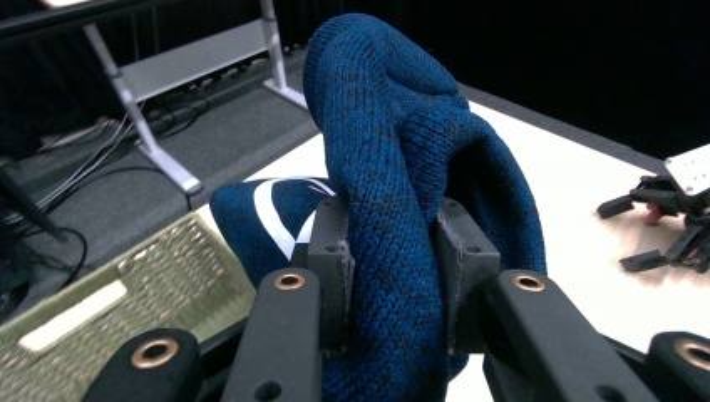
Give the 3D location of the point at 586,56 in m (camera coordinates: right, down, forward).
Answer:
(0.777, -0.487, 1.208)

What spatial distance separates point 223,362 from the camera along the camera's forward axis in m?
0.067

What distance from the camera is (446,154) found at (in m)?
0.095

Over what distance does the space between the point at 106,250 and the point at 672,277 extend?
5.191 ft

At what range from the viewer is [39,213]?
1110mm

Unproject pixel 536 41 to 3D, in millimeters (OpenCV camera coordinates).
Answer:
(661, -584, 1315)

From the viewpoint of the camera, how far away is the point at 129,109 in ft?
4.934

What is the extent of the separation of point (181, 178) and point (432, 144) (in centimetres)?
162.9

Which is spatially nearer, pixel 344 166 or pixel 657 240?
pixel 344 166

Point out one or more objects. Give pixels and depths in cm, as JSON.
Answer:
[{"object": "dark blue knitted garment", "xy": [402, 168], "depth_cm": 9.0}]

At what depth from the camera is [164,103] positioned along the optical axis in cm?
200.7

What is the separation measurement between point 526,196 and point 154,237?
1.098 feet

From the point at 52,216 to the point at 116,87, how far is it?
0.580m

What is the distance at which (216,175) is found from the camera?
62.86 inches

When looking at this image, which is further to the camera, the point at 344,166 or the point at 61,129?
the point at 61,129

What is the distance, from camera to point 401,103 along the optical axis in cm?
11.7

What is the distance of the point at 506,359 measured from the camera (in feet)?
0.223

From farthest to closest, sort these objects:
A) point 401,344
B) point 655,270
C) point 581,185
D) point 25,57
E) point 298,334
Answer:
point 25,57 > point 581,185 > point 655,270 > point 401,344 > point 298,334
